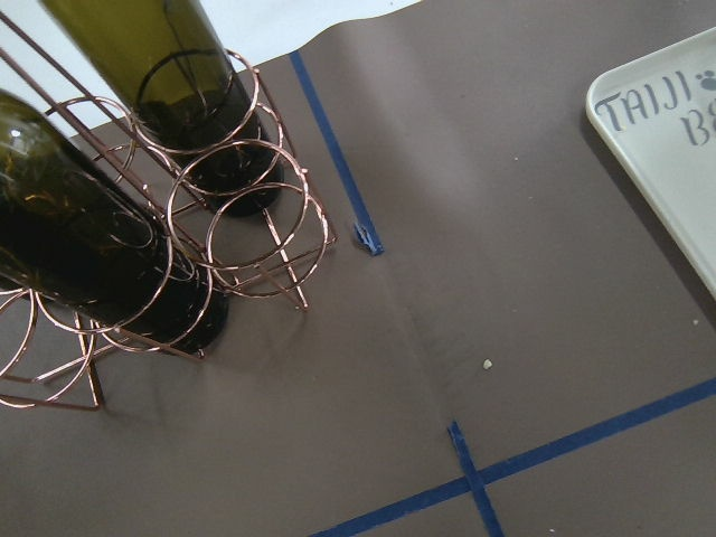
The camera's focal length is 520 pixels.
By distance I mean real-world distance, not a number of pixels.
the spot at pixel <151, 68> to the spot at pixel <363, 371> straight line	0.24 meters.
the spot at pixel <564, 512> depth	0.33 meters.
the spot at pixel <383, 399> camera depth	0.37 meters.
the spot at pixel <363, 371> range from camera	0.38 meters.
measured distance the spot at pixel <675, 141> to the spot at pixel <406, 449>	0.31 meters.
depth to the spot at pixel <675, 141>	0.40 meters.
